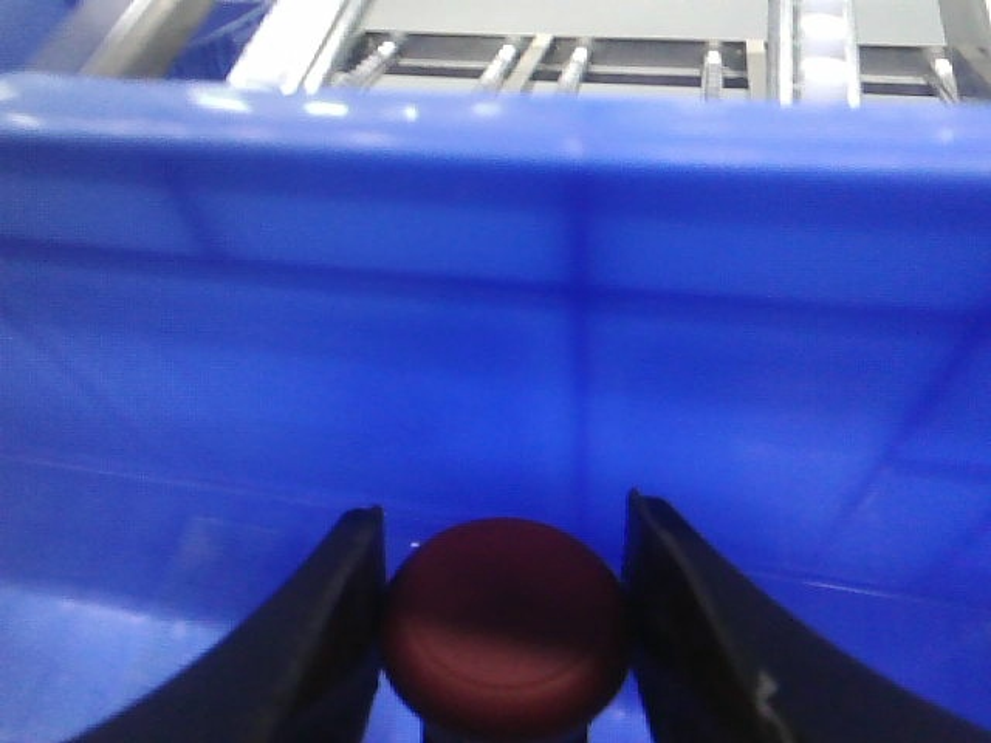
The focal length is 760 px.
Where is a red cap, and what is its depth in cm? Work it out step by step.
Position in the image: (504, 638)
Endpoints: (384, 629), (624, 629)
Apparent size = 624 - 384 = 240 px
Real size ≈ 3.1 cm
Distance = focal length · real size / apparent size = 760 · 3.1 / 240 = 9.8 cm
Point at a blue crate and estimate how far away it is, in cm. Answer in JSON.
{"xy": [287, 313], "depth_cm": 16.4}
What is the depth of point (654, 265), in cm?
13.0
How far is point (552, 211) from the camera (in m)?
0.124
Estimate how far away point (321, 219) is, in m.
0.136
